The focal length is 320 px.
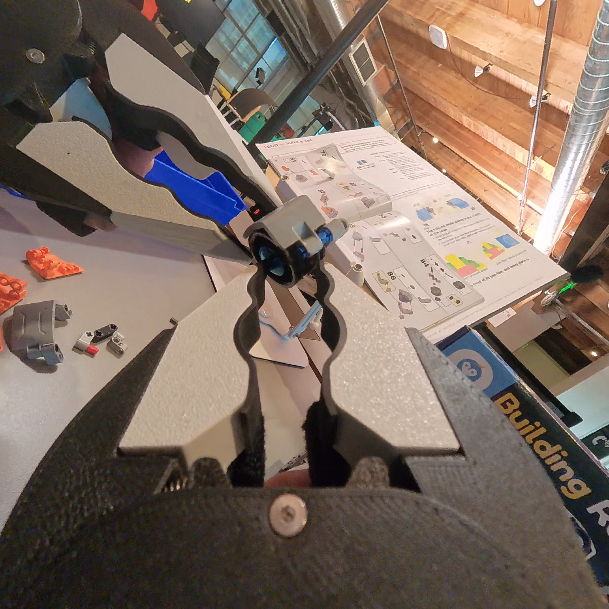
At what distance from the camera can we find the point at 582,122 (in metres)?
2.494

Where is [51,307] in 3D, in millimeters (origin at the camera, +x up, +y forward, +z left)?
(-2, 216, 179)

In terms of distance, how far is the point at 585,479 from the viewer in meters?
0.275

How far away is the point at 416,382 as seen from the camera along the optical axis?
0.259 ft

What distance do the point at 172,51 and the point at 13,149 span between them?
80 mm

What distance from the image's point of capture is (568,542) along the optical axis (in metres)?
0.053

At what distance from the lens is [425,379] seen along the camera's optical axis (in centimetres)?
8.0

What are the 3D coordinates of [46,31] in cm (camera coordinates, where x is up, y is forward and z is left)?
(10.8, 11.9, 10.3)

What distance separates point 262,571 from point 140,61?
0.183 m

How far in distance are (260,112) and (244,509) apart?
11.938 feet

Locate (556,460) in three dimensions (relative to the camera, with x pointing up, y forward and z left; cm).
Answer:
(-13.3, 28.6, -21.4)

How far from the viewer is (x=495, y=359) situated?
317mm

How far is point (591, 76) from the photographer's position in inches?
83.10

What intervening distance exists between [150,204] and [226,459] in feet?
0.367

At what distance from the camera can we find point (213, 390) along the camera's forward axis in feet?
0.243

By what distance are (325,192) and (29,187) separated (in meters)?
0.409

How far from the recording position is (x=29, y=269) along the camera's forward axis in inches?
9.86

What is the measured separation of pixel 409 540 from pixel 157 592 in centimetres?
3.5
